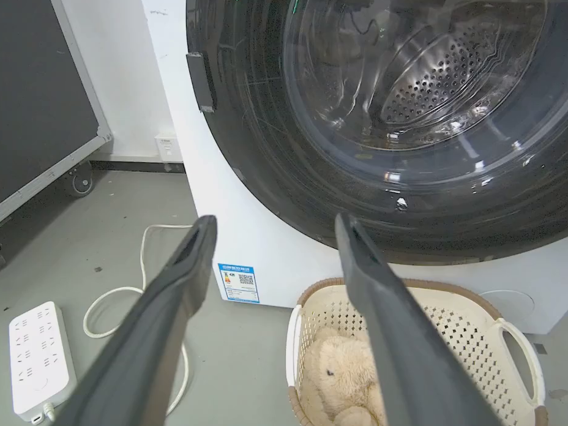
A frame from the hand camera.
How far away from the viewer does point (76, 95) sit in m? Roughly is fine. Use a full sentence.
Looking through the camera, point (76, 95) is about 0.92 m away.
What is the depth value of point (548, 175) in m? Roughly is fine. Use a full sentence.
The range from the camera to point (548, 175) is 0.31 m.
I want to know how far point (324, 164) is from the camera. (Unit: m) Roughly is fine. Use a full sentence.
The depth at point (324, 164) is 0.38 m.
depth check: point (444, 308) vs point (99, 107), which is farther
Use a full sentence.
Of point (444, 308) and point (99, 107), the camera is farther from point (99, 107).
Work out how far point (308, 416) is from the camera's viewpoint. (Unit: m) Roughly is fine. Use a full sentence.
The distance between the camera and point (308, 416) comes out to 0.37 m.
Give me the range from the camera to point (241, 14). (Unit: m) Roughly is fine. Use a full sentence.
The z-distance from the camera to point (241, 14) is 0.28 m.
